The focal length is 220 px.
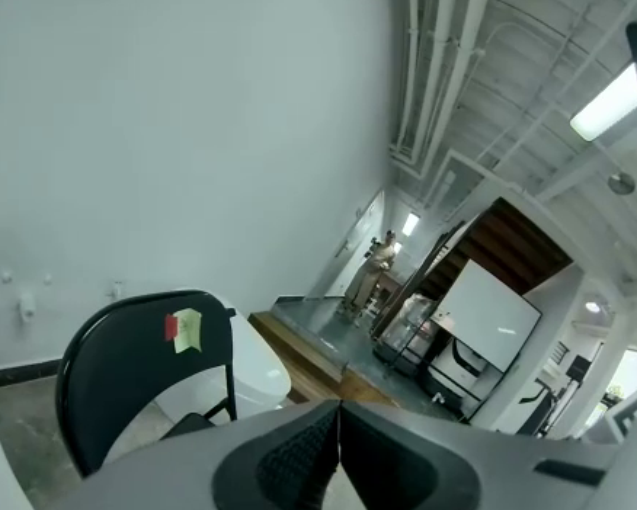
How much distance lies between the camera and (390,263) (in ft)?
13.72

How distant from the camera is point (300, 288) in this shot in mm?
2848

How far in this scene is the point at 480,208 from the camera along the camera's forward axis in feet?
8.21

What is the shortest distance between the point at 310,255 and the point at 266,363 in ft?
5.46

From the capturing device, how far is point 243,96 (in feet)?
2.72

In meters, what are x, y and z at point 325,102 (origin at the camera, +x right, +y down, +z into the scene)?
(0.026, -0.937, 1.242)

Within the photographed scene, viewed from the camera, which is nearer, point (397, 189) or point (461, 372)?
point (461, 372)

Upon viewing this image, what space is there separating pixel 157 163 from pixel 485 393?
3.58 metres

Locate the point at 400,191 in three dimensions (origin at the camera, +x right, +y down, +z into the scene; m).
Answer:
(1.438, -1.173, 3.751)

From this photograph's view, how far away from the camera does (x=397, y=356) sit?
2.38 meters

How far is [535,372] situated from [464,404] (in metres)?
1.05

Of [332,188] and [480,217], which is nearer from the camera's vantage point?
[332,188]

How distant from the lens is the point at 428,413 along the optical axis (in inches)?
70.13

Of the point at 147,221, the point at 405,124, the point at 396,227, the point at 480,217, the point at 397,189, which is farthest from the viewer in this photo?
the point at 396,227

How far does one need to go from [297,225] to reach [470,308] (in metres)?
2.19

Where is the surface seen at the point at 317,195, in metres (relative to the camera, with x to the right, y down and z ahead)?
(-0.009, -0.510, 1.877)

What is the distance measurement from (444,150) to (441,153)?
0.181 ft

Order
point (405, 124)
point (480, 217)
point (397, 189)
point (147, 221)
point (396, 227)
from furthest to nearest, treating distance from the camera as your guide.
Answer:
point (396, 227)
point (397, 189)
point (480, 217)
point (405, 124)
point (147, 221)

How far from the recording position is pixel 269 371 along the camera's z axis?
2.876ft

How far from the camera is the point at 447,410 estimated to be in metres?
2.09

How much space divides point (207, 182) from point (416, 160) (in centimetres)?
239.2

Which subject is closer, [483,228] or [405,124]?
[405,124]

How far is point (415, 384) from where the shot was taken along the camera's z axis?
244.5 cm
